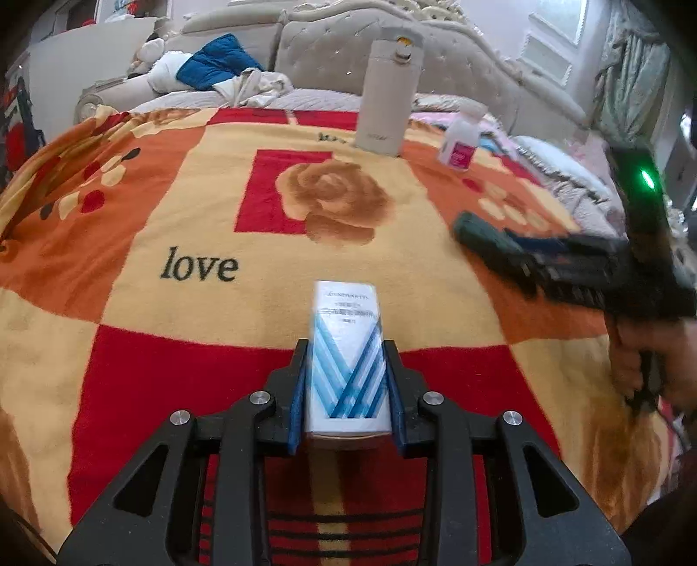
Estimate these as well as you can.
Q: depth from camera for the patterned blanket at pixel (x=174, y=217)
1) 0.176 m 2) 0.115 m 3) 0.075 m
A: 1
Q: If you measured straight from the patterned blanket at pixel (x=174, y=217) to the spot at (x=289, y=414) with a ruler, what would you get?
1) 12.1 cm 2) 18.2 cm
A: 2
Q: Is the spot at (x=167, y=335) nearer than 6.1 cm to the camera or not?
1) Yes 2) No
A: 2
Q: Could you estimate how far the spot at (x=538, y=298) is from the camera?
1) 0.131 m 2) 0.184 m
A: 2
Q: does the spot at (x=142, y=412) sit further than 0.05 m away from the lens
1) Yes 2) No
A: 1
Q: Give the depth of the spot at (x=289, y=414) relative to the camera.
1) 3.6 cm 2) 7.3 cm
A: 2
